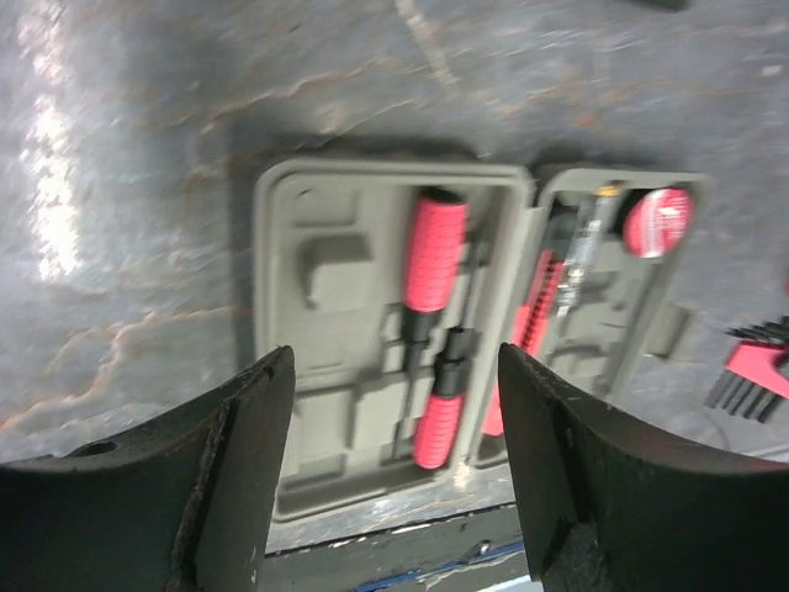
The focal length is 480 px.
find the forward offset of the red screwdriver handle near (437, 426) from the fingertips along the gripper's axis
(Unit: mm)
41 mm
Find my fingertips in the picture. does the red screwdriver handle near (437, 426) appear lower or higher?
lower
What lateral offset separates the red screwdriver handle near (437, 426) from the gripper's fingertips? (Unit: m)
right 0.022 m
